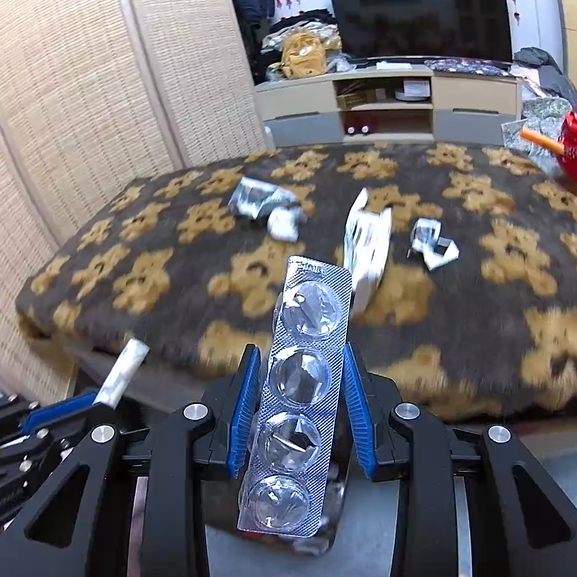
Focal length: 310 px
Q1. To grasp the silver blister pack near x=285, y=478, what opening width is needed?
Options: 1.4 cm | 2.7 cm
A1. 2.7 cm

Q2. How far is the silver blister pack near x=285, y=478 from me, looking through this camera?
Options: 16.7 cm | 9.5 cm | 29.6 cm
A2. 9.5 cm

